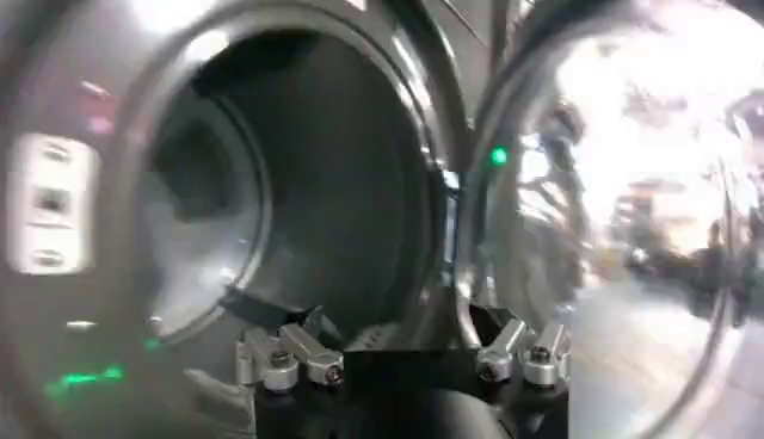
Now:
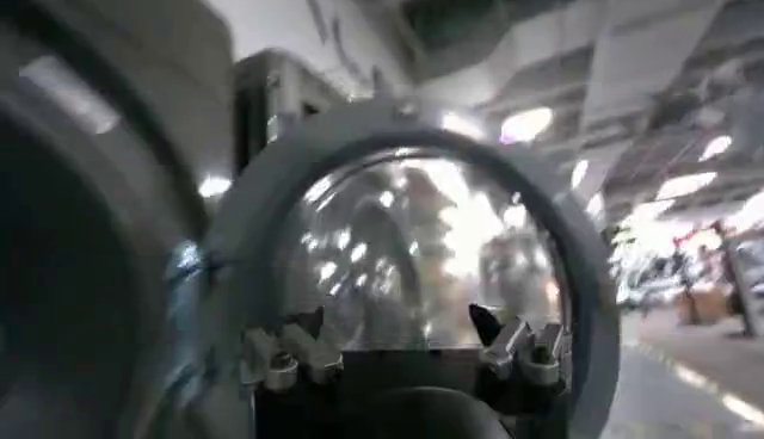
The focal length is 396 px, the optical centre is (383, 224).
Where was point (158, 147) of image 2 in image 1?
[448, 99]
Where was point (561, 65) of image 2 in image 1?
out of view
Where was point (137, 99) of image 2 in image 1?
[442, 61]
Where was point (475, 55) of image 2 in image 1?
out of view
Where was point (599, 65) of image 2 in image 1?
out of view
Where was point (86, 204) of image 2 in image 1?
[411, 145]
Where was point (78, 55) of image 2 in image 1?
[417, 30]
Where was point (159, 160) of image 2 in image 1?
[448, 110]
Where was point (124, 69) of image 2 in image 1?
[439, 38]
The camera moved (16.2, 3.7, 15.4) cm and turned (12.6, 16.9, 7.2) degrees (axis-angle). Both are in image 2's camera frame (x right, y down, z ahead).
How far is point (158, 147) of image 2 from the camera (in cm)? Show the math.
In image 1: (448, 99)
Lens distortion: small
Corrected for the turn = (448, 99) rotated by (-12.6, -16.9, -7.2) degrees = (320, 191)
Disparity in x = 320 - 158 = 162 px
Pixels from centre = 320 - 383 = -63 px
Depth = (focal length × move right - pixels from centre × move ahead) / disparity = (396 × 16.2 - (-63) × 15.4) / 162 = (6415.2 - (-970.2)) / 162 = 7385.4 / 162 = 45.6 cm
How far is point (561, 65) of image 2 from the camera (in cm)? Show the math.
In image 1: out of view, so can't triangulate
Estimated depth ≈ 499.1 cm
